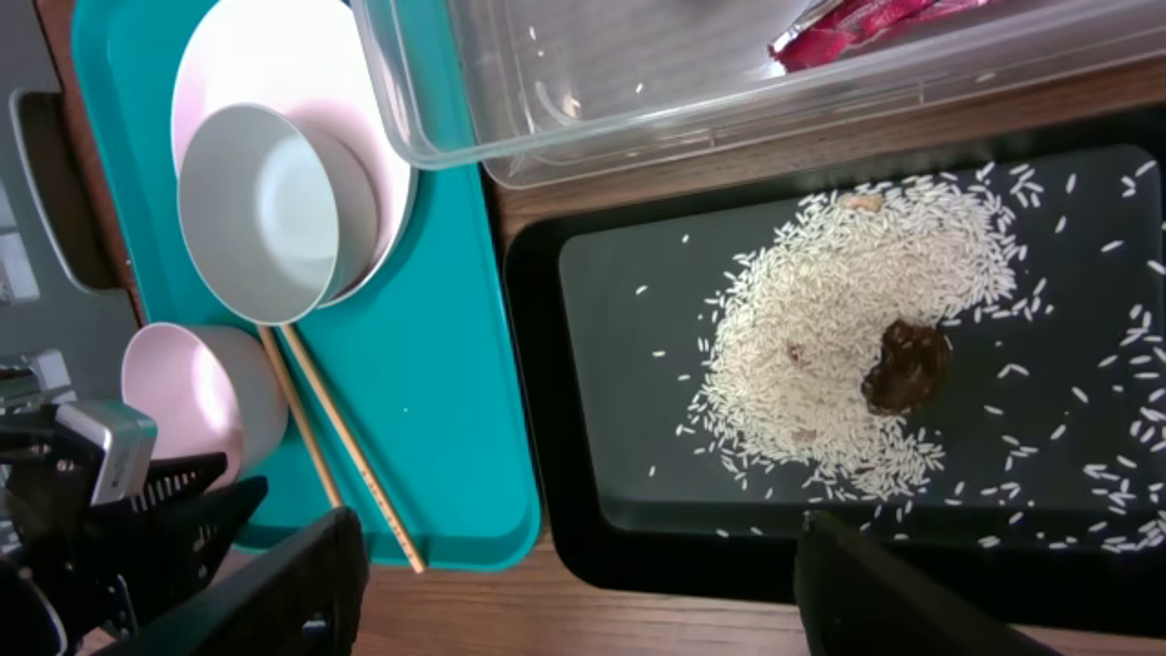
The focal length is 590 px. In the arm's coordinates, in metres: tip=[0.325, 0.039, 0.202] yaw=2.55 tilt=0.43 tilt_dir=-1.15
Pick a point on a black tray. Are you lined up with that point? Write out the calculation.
Black tray: at (633, 547)
Spot straight below the gripper: (735, 315)
Error right in the image ≈ -0.046 m
Error up in the image ≈ -0.132 m
Image right, in the arm's axes = (cos(yaw), sin(yaw)) = (cos(2.55), sin(2.55)) = (-0.830, 0.558)
Image up, in the arm's axes = (-sin(yaw), cos(yaw)) = (-0.558, -0.830)
Move = error right × image right + error up × image up = -0.046 × (-0.830, 0.558) + (-0.132) × (-0.558, -0.830) = (0.112, 0.084) m
Target = tip + move = (0.325, 0.039) + (0.112, 0.084) = (0.437, 0.123) m
Length of the move = √(0.112² + 0.084²) = 0.140 m
Lined up (within 0.02 m)? 0.140 ≥ 0.02, so no
